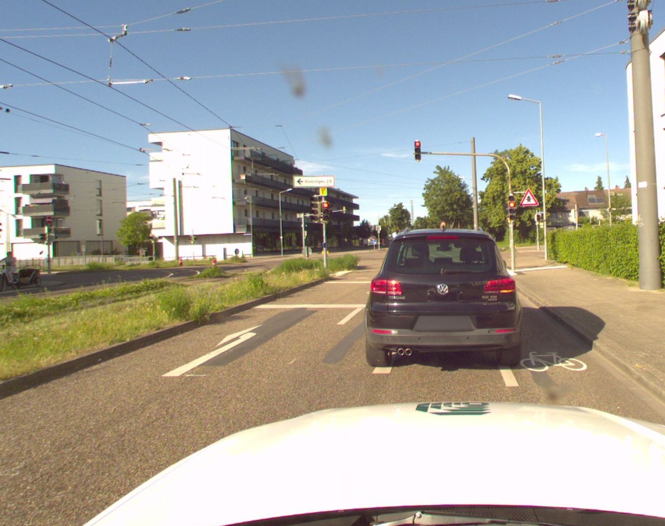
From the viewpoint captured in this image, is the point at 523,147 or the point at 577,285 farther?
the point at 523,147

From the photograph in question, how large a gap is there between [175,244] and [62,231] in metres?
17.4

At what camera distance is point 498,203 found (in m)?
45.7

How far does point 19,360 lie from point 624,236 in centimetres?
1286

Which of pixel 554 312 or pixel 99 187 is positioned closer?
pixel 554 312

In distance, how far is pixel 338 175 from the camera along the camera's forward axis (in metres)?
20.1

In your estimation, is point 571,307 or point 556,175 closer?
point 571,307

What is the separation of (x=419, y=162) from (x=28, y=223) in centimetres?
6703

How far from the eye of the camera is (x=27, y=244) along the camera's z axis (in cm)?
7140

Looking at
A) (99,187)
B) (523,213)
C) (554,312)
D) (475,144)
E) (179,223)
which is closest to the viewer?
(554,312)

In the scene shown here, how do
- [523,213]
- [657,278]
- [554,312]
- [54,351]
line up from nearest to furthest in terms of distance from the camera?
[54,351] → [554,312] → [657,278] → [523,213]

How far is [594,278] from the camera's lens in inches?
478

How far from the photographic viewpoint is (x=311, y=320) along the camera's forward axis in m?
8.95

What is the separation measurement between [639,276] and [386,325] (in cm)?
811

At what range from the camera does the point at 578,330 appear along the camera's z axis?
6.25 meters

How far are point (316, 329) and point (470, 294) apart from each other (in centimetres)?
371

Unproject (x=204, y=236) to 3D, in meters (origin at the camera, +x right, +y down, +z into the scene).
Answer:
(-15.73, -3.67, 64.92)

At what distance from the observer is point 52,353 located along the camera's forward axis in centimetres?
674

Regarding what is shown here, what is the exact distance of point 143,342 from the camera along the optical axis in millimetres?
7683

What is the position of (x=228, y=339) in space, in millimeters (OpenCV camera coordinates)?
(-1452, 1133, 7547)

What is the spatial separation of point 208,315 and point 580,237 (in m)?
13.4

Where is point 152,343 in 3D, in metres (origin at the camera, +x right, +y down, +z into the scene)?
(-2.52, 1.14, 7.64)

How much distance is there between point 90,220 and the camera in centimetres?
7526
